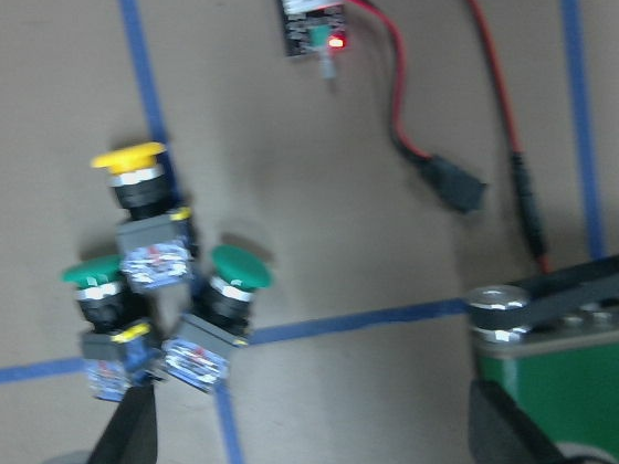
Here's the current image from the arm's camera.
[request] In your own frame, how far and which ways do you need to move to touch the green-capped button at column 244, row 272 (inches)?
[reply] Shift 1.0 in to the left, 0.4 in up and 4.7 in forward.
